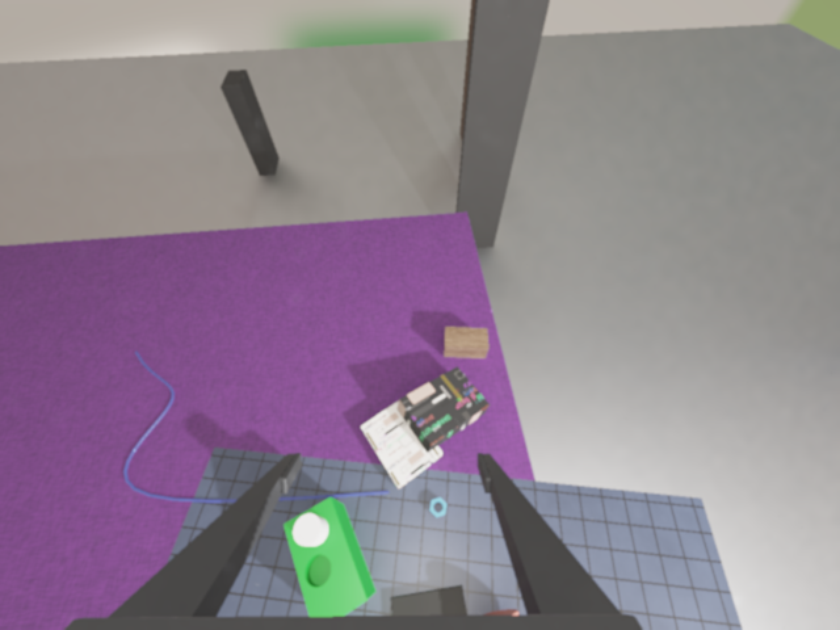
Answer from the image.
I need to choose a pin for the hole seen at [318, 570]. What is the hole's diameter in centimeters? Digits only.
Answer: 2.7
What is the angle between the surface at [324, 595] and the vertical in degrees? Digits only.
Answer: 90
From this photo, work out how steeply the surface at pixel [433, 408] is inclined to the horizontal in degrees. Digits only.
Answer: 12
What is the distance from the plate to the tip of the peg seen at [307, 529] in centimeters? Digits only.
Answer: 3.1
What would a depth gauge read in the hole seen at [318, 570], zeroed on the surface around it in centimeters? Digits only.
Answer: 1.9
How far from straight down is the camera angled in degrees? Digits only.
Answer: 34
